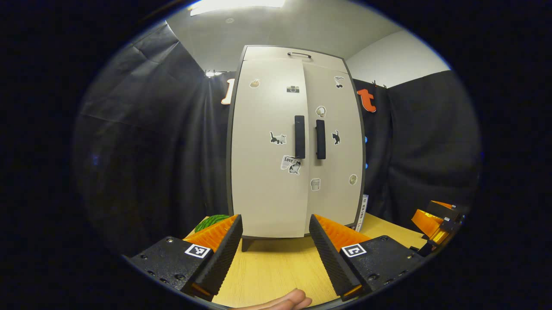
The estimated depth of the spot at (196, 244) from the camera is 64 mm.
Out of the spot at (373, 115) and the spot at (324, 165), closest to the camera is the spot at (324, 165).
Out of the spot at (174, 215) and the spot at (378, 138), the one further from the camera is the spot at (378, 138).
Measured in 3D, the distance from the spot at (324, 165) to the spot at (174, 215) is 578 mm.
The segment joining the spot at (235, 140) and the spot at (196, 244) has a length of 289 mm.
The spot at (185, 71) appears at a camera distance of 400 mm.
